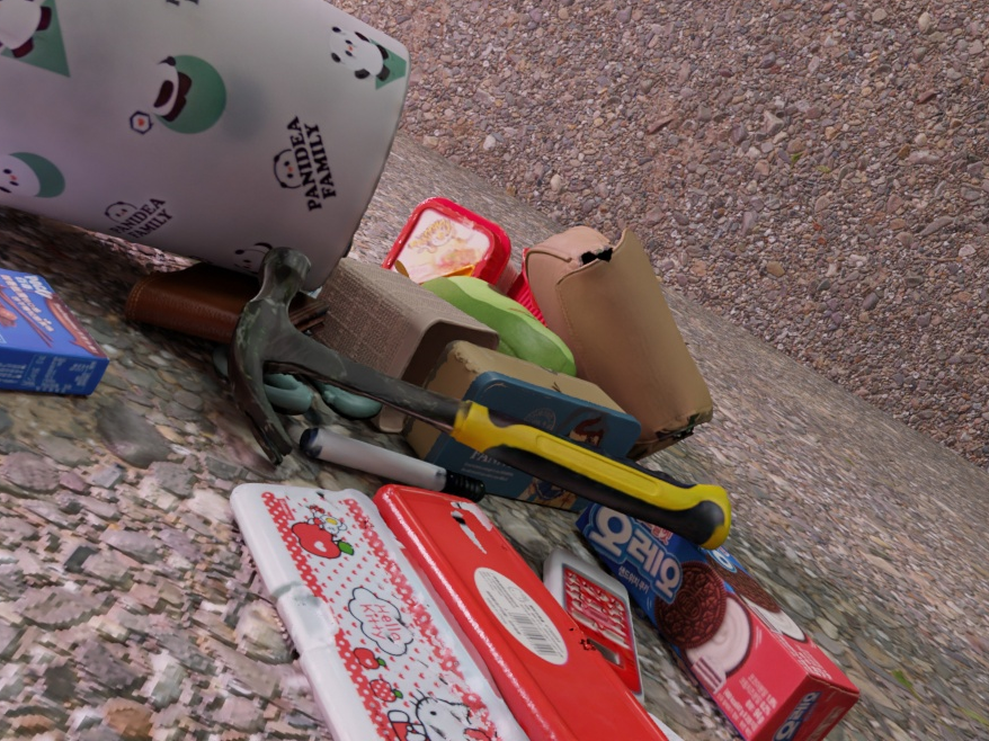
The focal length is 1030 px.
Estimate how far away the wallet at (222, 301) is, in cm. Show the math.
Endpoints: (141, 278), (319, 324)
Physical span ≈ 12.2 cm
Apparent span = √((319 - 141)² + (324 - 278)²) = 184 px
Distance from the camera = focal length · physical span / apparent span = 1030 · 12.2 / 184 = 68.3 cm
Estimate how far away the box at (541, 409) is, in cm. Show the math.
Endpoints: (443, 355), (631, 450)
Physical span ≈ 14.8 cm
Apparent span = √((631 - 443)² + (450 - 355)²) = 211 px
Distance from the camera = focal length · physical span / apparent span = 1030 · 14.8 / 211 = 72.2 cm
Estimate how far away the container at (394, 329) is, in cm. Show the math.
Endpoints: (337, 265), (496, 348)
Physical span ≈ 13.1 cm
Apparent span = √((496 - 337)² + (348 - 265)²) = 179 px
Distance from the camera = focal length · physical span / apparent span = 1030 · 13.1 / 179 = 75.4 cm
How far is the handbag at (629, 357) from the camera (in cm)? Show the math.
Endpoints: (566, 229), (669, 446)
Physical span ≈ 20.1 cm
Apparent span = √((669 - 566)² + (446 - 229)²) = 240 px
Distance from the camera = focal length · physical span / apparent span = 1030 · 20.1 / 240 = 86.3 cm
